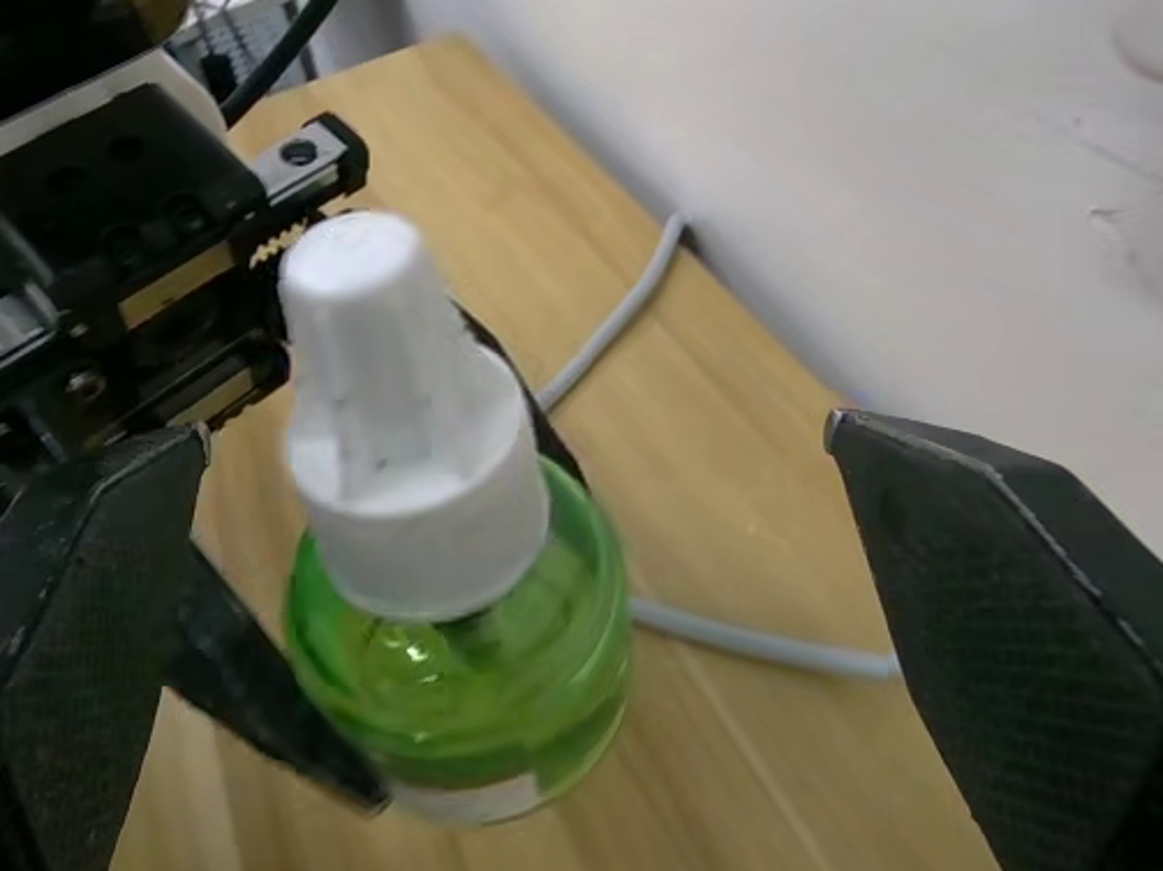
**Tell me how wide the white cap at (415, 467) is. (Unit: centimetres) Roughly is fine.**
3 cm

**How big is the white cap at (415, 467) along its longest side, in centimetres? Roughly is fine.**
5 cm

